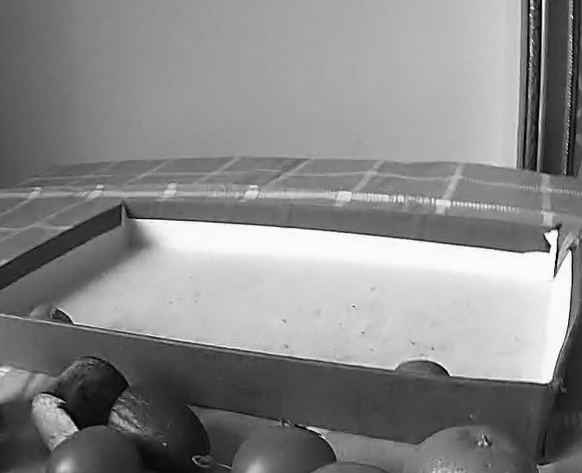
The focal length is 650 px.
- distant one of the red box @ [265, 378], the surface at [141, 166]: The surface at [141, 166].
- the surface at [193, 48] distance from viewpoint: 0.96 meters.
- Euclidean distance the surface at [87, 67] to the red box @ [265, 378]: 0.85 meters.
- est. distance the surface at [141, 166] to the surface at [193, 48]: 0.25 meters.
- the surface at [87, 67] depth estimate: 0.98 meters.
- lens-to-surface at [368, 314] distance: 0.35 meters.
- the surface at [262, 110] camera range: 0.97 meters.
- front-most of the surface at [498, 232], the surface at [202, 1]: The surface at [498, 232].
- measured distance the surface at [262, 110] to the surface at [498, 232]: 0.64 meters.
